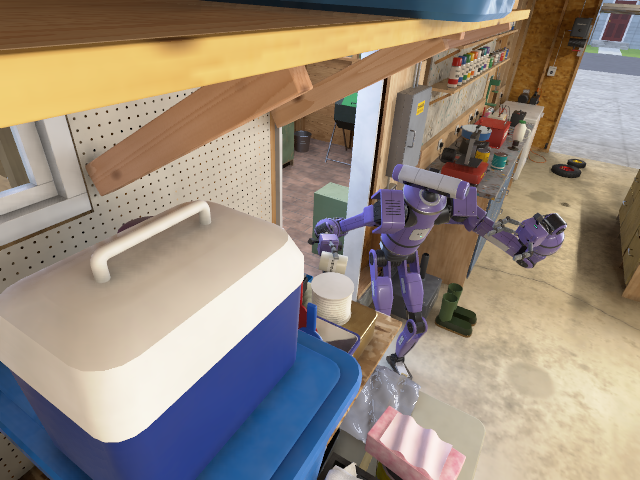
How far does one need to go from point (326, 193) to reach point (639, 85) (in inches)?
556.93

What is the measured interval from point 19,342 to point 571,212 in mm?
5463

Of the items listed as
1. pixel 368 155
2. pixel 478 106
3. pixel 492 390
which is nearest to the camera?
pixel 368 155

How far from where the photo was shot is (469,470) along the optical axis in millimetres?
1381

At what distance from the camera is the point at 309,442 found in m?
0.683

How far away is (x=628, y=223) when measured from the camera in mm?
3984

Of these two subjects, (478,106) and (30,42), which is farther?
(478,106)

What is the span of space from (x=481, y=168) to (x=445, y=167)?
0.285 m

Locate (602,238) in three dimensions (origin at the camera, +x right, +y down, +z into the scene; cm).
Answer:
(300.1, -1.6, 428.6)

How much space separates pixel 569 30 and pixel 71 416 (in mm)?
7194

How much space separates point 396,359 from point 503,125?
257.6cm

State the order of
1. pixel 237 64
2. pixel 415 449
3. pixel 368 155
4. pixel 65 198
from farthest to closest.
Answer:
pixel 368 155 > pixel 415 449 > pixel 65 198 > pixel 237 64

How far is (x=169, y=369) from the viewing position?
1.549 feet

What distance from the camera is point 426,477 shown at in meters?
1.073

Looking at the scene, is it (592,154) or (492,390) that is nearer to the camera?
(492,390)

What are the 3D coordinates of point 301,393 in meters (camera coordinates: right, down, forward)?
(-0.035, 0.291, 0.765)

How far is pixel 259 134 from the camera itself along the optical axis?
140.0cm

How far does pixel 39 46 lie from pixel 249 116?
1.214 ft

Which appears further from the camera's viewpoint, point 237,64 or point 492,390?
point 492,390

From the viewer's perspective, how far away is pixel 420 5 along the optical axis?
0.669m

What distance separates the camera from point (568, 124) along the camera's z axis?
8188 millimetres

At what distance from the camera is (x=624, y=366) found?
109.66 inches

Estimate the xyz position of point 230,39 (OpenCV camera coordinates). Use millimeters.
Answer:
(-75, -167, 337)
